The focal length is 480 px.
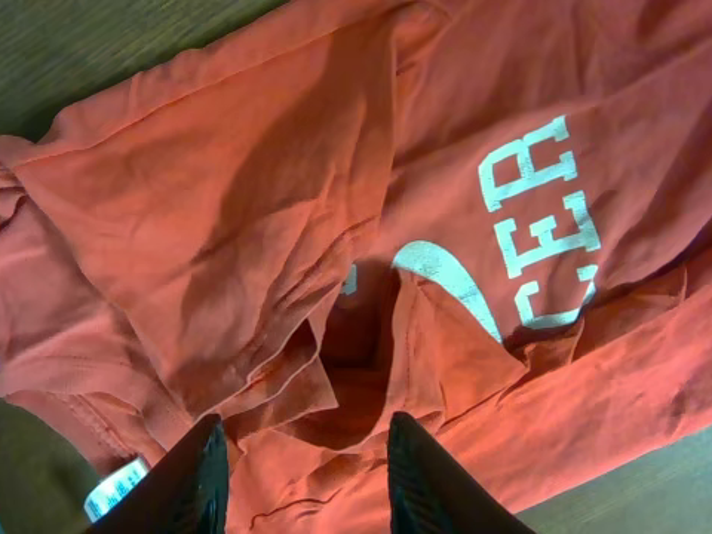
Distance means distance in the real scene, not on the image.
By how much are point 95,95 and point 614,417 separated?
1.096ft

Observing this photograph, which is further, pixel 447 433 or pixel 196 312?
pixel 447 433

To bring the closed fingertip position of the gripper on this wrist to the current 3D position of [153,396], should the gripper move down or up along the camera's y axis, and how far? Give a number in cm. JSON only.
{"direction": "down", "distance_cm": 3.3}

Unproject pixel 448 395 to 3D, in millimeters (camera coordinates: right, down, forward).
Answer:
(51, 72, 276)

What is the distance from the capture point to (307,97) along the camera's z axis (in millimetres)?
216

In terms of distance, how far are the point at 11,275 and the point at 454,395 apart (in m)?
0.23

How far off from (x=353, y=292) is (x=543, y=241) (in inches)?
4.15

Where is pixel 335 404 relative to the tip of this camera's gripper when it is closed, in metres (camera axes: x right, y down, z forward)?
(0.000, 0.027, 0.120)

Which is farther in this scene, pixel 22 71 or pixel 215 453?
pixel 22 71

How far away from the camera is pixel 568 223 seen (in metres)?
0.27

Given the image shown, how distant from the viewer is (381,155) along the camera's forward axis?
21.6 centimetres

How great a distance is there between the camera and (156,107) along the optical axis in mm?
210

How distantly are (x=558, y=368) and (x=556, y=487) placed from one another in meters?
0.09

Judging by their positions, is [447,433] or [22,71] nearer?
[22,71]

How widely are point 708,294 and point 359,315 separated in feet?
0.64

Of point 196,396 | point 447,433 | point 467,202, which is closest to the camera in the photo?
point 196,396

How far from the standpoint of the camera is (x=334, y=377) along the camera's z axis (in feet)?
0.82

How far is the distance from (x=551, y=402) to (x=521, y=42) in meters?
0.20

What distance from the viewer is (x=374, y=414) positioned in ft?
0.71

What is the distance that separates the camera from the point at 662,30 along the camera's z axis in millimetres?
244

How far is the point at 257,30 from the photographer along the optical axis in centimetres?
21.0

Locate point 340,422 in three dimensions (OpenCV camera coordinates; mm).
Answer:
(-8, 74, 230)

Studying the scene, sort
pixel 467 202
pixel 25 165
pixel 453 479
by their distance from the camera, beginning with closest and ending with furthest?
pixel 453 479 → pixel 25 165 → pixel 467 202

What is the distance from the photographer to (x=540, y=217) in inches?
10.34

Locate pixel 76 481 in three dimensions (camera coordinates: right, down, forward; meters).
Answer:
(-0.164, 0.126, 0.268)

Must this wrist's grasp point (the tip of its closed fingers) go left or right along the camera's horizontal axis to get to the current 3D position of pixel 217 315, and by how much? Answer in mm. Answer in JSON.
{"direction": "left", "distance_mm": 56}

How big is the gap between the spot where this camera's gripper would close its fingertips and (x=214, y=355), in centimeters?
14.1
